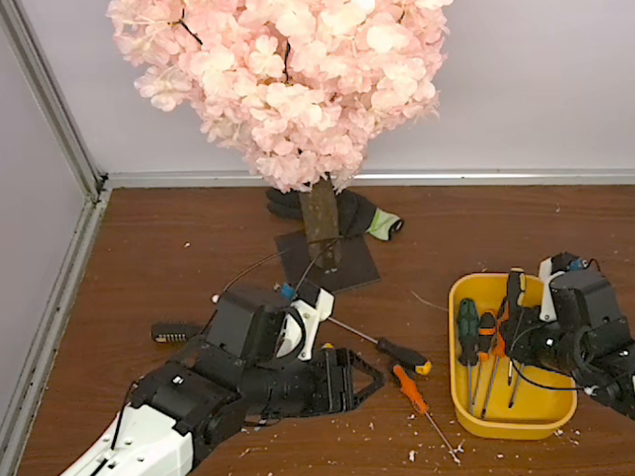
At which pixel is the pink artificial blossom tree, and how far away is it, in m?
(300, 10), 0.623 m
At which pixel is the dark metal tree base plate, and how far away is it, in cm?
(354, 266), 111.3 cm
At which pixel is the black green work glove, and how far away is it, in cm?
(358, 217), 115.5 cm
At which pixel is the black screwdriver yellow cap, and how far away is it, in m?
(424, 368), 0.966 m
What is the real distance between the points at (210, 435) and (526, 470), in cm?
48.6
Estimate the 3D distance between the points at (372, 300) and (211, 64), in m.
0.51
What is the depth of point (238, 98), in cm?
67.7
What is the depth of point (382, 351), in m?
1.00
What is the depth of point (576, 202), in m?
1.21
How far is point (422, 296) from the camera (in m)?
1.08
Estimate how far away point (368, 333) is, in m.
1.02
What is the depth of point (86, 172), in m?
1.24
